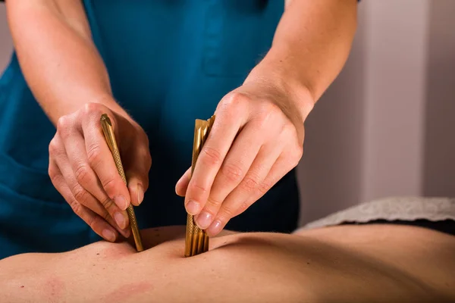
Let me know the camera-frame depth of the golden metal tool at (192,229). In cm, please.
63.6 centimetres from the camera.

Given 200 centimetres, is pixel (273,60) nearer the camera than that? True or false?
True

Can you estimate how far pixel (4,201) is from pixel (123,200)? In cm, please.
It comes to 28.1 centimetres.

